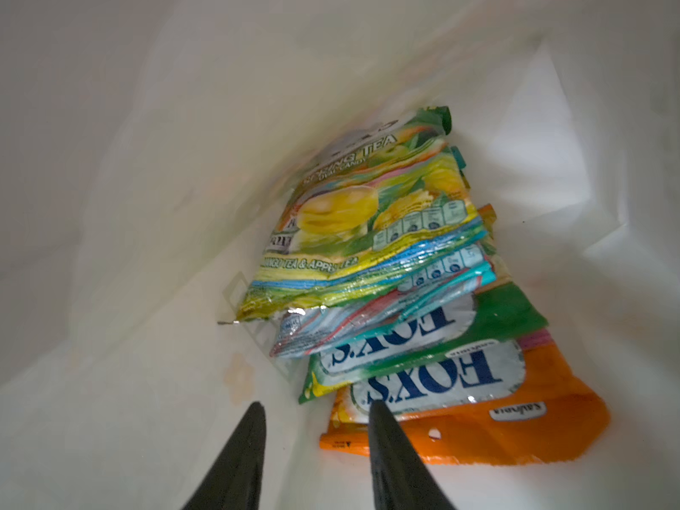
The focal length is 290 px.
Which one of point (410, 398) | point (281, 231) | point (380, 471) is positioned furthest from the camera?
point (281, 231)

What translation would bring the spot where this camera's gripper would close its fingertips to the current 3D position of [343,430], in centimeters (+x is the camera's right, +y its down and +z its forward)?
(1.0, 4.8, 7.8)

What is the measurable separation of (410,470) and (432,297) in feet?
0.285

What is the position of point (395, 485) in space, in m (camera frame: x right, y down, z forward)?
(0.012, 0.049, 0.066)

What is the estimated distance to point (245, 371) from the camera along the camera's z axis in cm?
17.1

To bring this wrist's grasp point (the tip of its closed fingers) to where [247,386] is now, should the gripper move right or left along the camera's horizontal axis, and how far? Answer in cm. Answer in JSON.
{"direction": "left", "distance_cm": 4.8}

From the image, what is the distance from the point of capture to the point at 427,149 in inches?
6.81

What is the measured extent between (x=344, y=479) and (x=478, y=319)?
11.6 centimetres

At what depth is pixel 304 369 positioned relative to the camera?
0.208 metres

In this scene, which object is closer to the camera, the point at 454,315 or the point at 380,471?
the point at 380,471

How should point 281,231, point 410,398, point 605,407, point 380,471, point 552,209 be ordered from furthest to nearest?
point 552,209, point 281,231, point 410,398, point 605,407, point 380,471

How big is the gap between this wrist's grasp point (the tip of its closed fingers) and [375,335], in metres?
0.069

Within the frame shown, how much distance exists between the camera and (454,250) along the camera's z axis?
0.142 metres

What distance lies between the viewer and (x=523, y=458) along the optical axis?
132 millimetres

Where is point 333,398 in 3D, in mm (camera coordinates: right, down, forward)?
(-5, 87, 186)

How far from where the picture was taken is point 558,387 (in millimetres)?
135

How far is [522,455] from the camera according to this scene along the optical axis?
13.2 cm

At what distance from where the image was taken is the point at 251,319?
0.179 metres

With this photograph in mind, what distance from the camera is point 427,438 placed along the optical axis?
150 millimetres

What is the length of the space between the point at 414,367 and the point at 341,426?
5.6 cm

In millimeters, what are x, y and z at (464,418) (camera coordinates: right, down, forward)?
(61, 76, 148)

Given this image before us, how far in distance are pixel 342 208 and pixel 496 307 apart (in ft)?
0.314

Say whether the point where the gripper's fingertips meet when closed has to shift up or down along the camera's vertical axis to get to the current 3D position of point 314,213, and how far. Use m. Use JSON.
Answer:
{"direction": "up", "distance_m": 0.075}

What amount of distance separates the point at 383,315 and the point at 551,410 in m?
0.080

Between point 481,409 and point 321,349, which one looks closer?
point 481,409

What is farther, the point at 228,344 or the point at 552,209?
the point at 552,209

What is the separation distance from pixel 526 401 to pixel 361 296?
3.40 inches
